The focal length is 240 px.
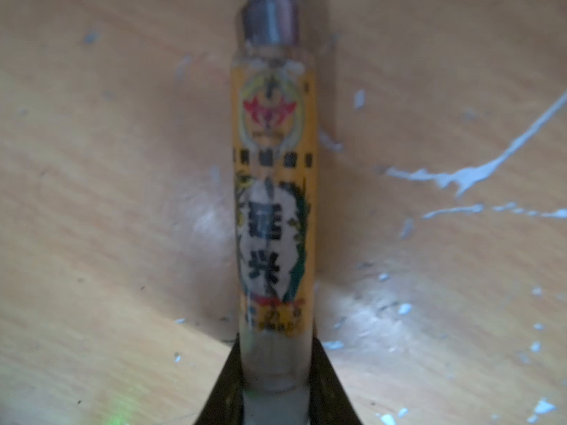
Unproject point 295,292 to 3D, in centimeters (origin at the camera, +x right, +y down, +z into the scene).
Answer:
(0.3, 2.1, 6.6)

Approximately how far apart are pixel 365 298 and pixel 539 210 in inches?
2.26

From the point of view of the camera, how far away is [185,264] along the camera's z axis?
0.287 ft

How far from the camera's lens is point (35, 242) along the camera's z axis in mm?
89

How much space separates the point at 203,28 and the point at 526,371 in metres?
0.16

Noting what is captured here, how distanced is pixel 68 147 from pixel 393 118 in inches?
4.07

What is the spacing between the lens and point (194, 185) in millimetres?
78

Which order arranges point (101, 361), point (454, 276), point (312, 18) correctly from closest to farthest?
point (312, 18), point (454, 276), point (101, 361)

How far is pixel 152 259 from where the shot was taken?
88 mm

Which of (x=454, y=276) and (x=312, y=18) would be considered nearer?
(x=312, y=18)

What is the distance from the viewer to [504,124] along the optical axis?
69mm

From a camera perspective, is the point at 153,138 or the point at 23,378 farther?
the point at 23,378

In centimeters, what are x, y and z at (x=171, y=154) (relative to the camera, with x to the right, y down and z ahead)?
(-3.6, -1.7, 7.6)

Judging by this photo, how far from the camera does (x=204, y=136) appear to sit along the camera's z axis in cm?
7.3

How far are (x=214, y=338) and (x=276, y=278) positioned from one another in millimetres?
54

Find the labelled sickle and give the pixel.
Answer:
(274,184)

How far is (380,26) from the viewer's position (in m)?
0.06

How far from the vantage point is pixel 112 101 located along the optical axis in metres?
0.07
